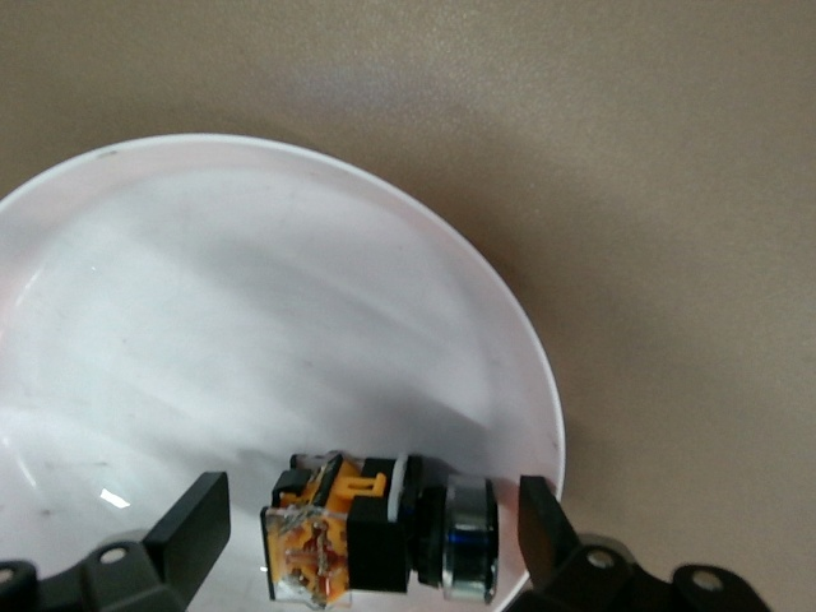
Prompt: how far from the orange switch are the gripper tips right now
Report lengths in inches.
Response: Close to 1.4 inches.

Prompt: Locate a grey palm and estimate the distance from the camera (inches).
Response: There isn't a grey palm in this view.

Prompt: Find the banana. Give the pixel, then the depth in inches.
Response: I can't answer that: there isn't a banana in the photo.

